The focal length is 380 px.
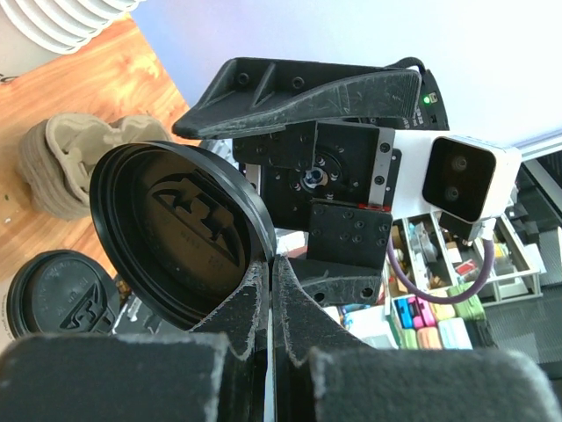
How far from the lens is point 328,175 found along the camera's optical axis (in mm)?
239

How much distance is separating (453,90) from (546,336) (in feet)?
12.226

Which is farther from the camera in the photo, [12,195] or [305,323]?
[12,195]

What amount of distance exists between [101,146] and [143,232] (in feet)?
1.060

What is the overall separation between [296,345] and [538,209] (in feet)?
14.488

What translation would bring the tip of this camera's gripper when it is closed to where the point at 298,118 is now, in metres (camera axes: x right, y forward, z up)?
(0.012, 0.025, 0.061)

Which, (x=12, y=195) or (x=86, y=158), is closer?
(x=12, y=195)

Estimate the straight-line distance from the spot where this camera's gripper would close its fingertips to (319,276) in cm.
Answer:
8.4

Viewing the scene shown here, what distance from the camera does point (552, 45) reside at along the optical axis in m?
0.693

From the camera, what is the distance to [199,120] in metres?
0.154

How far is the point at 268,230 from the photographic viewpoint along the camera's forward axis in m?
0.135

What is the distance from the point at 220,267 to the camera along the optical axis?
0.160 meters

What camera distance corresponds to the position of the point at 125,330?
1.574 feet

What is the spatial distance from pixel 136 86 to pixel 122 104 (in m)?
0.065

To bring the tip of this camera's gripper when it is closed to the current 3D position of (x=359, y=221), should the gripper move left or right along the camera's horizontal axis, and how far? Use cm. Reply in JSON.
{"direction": "right", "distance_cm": 5.2}

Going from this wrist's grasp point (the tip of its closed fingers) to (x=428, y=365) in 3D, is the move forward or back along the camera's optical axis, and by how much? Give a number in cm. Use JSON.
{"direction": "back", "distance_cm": 11.6}

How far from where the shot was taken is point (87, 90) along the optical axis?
21.67 inches

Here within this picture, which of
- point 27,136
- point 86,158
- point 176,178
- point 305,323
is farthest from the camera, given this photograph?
point 86,158

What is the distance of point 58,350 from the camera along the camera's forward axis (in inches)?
1.28

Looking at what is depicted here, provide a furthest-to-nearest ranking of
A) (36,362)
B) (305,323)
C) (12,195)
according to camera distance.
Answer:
1. (12,195)
2. (305,323)
3. (36,362)

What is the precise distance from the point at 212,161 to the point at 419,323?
9.397 ft

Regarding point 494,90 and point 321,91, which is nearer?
point 321,91

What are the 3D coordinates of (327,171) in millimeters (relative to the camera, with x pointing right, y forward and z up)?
(29, 238, 24)

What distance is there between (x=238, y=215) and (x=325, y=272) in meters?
0.102

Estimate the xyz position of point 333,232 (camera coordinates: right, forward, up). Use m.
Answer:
(0.033, 0.239, -0.013)

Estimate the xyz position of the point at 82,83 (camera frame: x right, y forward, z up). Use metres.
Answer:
(-0.289, 0.545, 0.186)

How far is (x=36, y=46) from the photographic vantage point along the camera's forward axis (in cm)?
36.0
